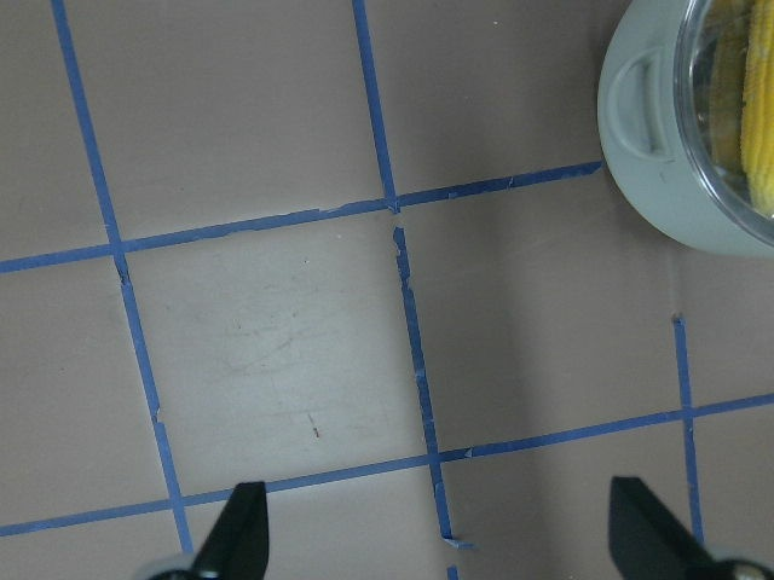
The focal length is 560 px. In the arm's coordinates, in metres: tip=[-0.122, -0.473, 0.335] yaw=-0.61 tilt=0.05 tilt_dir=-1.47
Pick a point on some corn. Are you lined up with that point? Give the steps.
Corn: pixel (756, 148)
Going straight down, the gripper lands at: (391, 301)
Offset right in the picture ≈ 0.265 m
Offset up in the picture ≈ 0.124 m
Picture right, in the arm's axes = (cos(yaw), sin(yaw)) = (cos(-0.61), sin(-0.61)) = (0.820, -0.573)
Picture up, in the arm's axes = (-sin(yaw), cos(yaw)) = (0.573, 0.820)
Move = offset right · picture right + offset up · picture up = 0.265 · (0.820, -0.573) + 0.124 · (0.573, 0.820) = (0.288, -0.050) m
Goal = tip + move = (-0.122, -0.473) + (0.288, -0.050) = (0.166, -0.523) m
Distance to move = √(0.288² + (-0.050)²) = 0.292 m
Lined up (within 0.02 m)? 0.292 ≥ 0.02, so no
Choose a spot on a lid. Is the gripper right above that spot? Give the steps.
Lid: pixel (721, 54)
Going straight down, the gripper lands at: (391, 301)
Offset right in the picture ≈ 0.242 m
Offset up in the picture ≈ 0.193 m
Picture right, in the arm's axes = (cos(yaw), sin(yaw)) = (cos(-0.61), sin(-0.61)) = (0.820, -0.573)
Picture up, in the arm's axes = (-sin(yaw), cos(yaw)) = (0.573, 0.820)
Move = offset right · picture right + offset up · picture up = 0.242 · (0.820, -0.573) + 0.193 · (0.573, 0.820) = (0.309, 0.020) m
Goal = tip + move = (-0.122, -0.473) + (0.309, 0.020) = (0.187, -0.453) m
Distance to move = √(0.309² + 0.020²) = 0.310 m
Lined up (within 0.02 m)? 0.310 ≥ 0.02, so no
